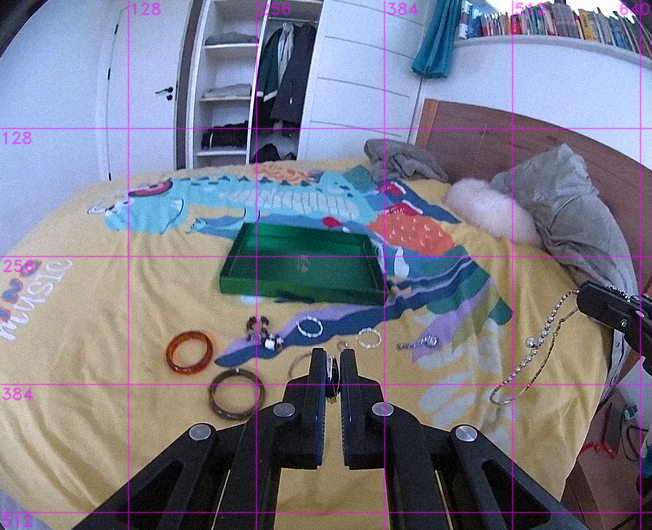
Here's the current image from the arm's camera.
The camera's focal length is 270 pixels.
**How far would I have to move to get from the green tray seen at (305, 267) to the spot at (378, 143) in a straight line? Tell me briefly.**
Roughly 0.817 m in a straight line.

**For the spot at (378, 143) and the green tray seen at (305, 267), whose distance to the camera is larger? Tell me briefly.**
That would be the spot at (378, 143).

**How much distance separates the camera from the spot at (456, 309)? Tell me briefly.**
0.475 m or so.

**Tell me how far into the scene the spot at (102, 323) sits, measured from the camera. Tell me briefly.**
Depth: 0.334 m.

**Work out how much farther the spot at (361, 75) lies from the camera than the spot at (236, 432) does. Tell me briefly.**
1.321 m more distance.

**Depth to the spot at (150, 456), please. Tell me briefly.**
It's about 0.199 m away.

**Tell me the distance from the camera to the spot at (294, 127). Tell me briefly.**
It's 1.724 m away.

